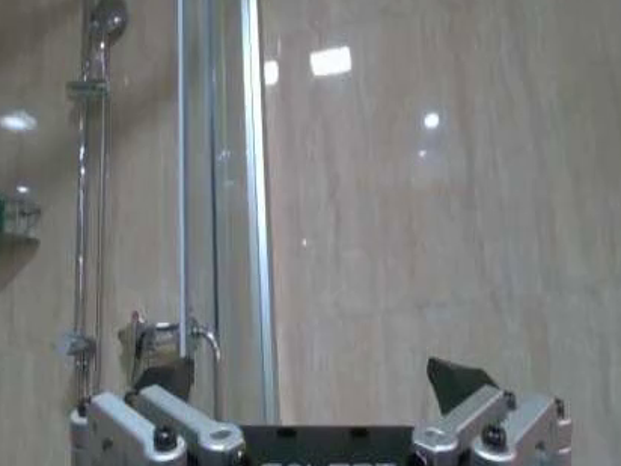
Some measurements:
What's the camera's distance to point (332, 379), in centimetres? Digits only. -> 123.5
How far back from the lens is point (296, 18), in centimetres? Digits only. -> 133.7
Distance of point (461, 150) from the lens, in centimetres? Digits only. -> 124.5
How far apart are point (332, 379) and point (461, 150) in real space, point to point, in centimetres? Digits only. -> 53.9
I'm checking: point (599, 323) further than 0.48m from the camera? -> Yes
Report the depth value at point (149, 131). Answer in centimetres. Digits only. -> 133.9
